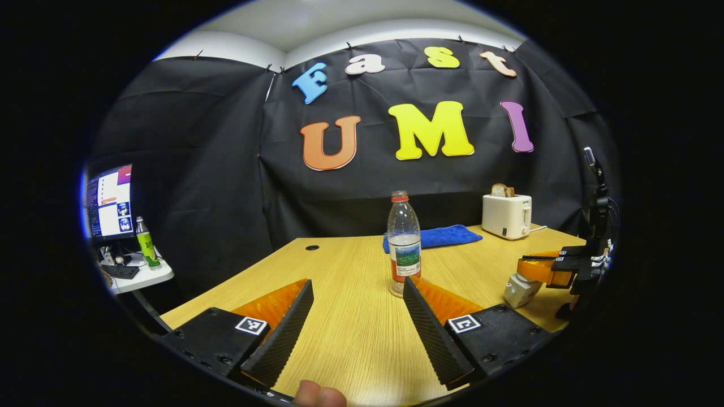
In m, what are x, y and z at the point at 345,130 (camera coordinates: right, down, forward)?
(-0.064, -0.379, 0.712)

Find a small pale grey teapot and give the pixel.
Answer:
(519, 289)

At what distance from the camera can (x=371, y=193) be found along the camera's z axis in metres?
0.70

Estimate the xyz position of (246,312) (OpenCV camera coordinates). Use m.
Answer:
(-0.072, 0.074, 0.077)

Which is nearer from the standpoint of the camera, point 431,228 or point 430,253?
point 430,253

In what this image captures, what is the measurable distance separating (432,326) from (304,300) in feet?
0.30

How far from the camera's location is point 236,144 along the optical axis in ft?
2.18

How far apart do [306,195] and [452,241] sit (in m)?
0.61

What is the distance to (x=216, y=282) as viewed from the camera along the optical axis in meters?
0.55

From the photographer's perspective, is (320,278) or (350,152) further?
(350,152)

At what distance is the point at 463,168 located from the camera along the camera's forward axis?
2.052ft

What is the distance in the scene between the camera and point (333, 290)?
13.45 inches

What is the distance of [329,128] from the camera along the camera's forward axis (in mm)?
727

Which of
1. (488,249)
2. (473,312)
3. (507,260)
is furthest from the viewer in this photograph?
(488,249)

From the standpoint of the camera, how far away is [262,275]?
0.41m

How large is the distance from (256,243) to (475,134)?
114.6 centimetres

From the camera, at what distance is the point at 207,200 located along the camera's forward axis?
55.6 centimetres

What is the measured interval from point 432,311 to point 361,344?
178 millimetres
